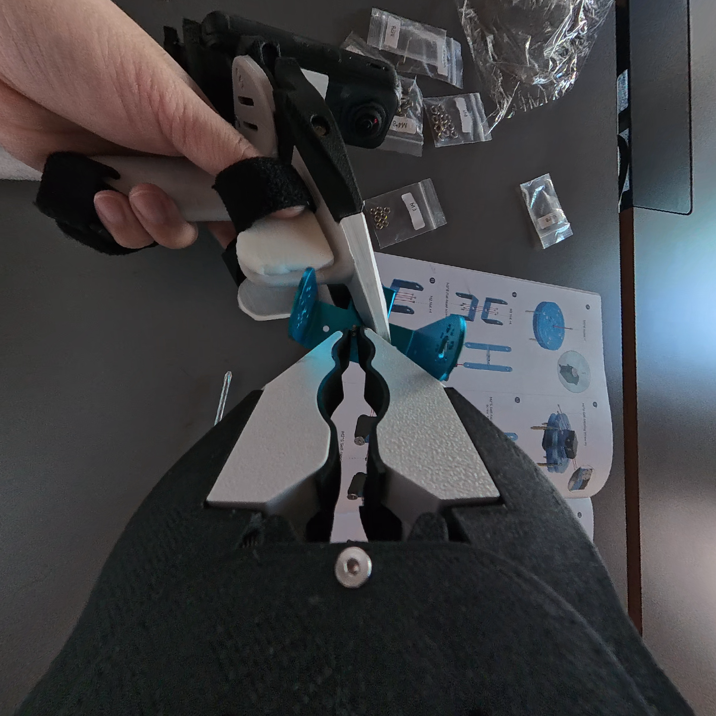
**Question:** Report the depth value at the point at 36,573.
**Answer:** about 7.1 in

**Question:** Checking: how far is the point at 640,219 from my camera right now?
**Answer:** about 12.7 in

**Question:** What distance is the point at 41,253 from the camera at?
**Answer:** about 7.2 in

**Question:** Verify: the point at 286,266 has smaller depth from the camera than the point at 84,585.
**Answer:** yes

**Question:** Say the depth of the point at 461,281.
**Answer:** about 10.4 in

**Question:** How far does the point at 129,11 lie from the point of view of this shot?
**Answer:** about 7.7 in

